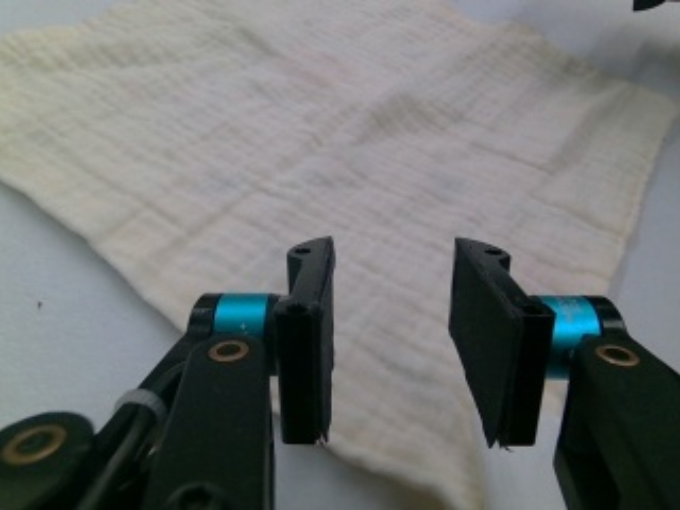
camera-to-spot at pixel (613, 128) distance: 0.257 m.
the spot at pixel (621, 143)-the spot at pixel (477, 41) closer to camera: The spot at pixel (621, 143).
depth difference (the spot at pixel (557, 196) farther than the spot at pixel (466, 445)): 0.077 m.
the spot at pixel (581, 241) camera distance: 0.197 m.
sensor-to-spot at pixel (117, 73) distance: 0.231 m.
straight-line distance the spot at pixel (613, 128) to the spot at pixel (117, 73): 0.268 m.
